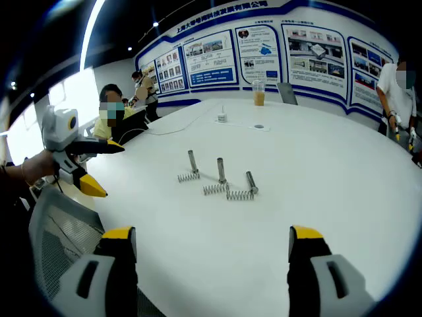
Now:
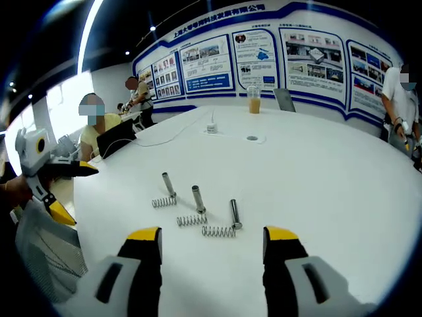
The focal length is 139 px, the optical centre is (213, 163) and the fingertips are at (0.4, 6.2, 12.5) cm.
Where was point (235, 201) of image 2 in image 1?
[250, 173]
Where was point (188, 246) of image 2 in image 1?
[215, 209]
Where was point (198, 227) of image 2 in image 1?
[221, 194]
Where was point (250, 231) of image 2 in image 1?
[266, 198]
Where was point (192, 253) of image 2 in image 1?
[218, 214]
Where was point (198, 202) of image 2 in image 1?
[221, 173]
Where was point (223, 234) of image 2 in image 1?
[243, 197]
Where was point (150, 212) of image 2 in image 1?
[176, 185]
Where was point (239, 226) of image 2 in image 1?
[255, 191]
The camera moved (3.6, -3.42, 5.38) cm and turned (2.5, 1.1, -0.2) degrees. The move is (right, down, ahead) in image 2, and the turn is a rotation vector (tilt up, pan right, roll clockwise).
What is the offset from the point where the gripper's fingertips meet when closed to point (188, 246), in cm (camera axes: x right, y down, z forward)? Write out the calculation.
Match in image 1: (215, 209)
Lens distortion: too large to triangulate
Depth ≈ 18.3 cm
Right of the camera ≈ -3.8 cm
Down from the camera ≈ 12.8 cm
Offset = (right, down, depth) - fingertips = (-3.8, 12.8, 18.3) - (0.4, 6.2, 12.5) = (-4.2, 6.6, 5.8) cm
Would the fingertips close on that exact spot? no
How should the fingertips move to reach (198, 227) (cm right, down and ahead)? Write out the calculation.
Match in image 1: (221, 194)
Lens distortion: too large to triangulate
Depth ≈ 21.3 cm
Right of the camera ≈ -2.5 cm
Down from the camera ≈ 10.7 cm
Offset = (right, down, depth) - fingertips = (-2.5, 10.7, 21.3) - (0.4, 6.2, 12.5) = (-2.9, 4.5, 8.8) cm
Would the fingertips close on that exact spot? no
